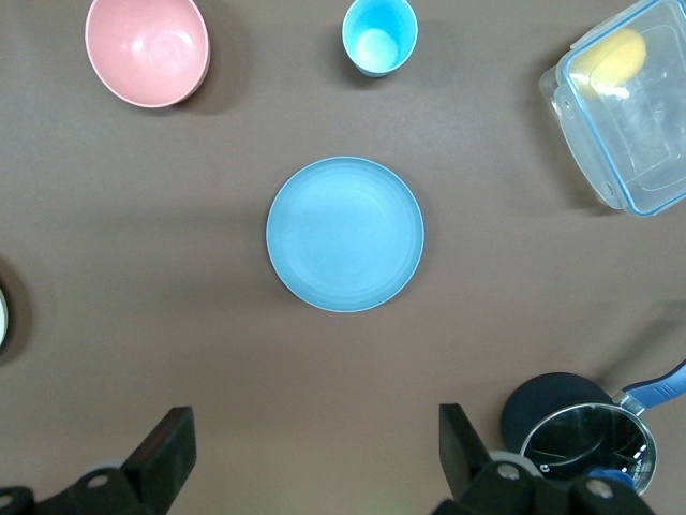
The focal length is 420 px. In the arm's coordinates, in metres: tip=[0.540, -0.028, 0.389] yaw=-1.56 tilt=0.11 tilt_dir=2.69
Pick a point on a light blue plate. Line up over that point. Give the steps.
Light blue plate: at (344, 222)
Going straight down, the gripper lands at: (349, 240)
Error right in the picture ≈ -0.007 m
Error up in the picture ≈ 0.024 m
Picture right, in the arm's axes = (cos(yaw), sin(yaw)) = (cos(-1.56), sin(-1.56)) = (0.011, -1.000)
Picture up, in the arm's axes = (-sin(yaw), cos(yaw)) = (1.000, 0.011)
Move = error right × picture right + error up × picture up = -0.007 × (0.011, -1.000) + 0.024 × (1.000, 0.011) = (0.024, 0.007) m
New position = tip + move = (0.540, -0.028) + (0.024, 0.007) = (0.564, -0.021) m
Distance to move = √(0.024² + 0.007²) = 0.025 m
Lined up already (within 0.02 m)? 0.025 ≥ 0.02, so no
